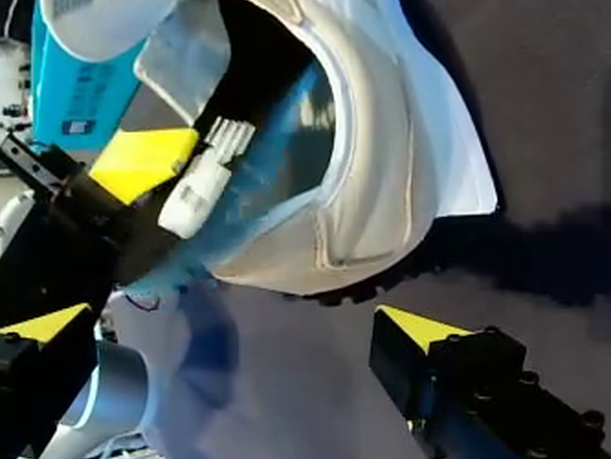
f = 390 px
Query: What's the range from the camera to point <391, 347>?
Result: 10.4 cm.
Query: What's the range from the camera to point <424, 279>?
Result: 20.2 cm.
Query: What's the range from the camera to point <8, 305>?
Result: 15.6 cm.
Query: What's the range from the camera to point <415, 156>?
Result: 13.8 cm.
